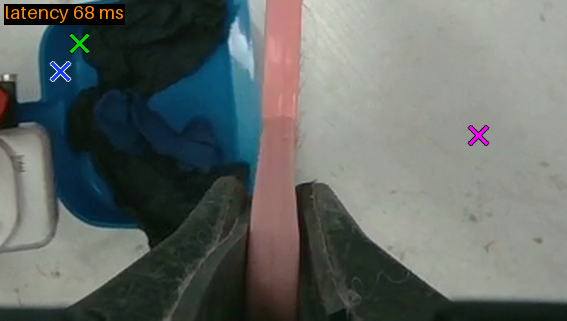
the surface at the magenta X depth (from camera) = 39.4 cm
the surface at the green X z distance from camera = 36.4 cm
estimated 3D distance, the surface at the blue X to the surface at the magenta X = 24.2 cm
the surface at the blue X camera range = 36.5 cm
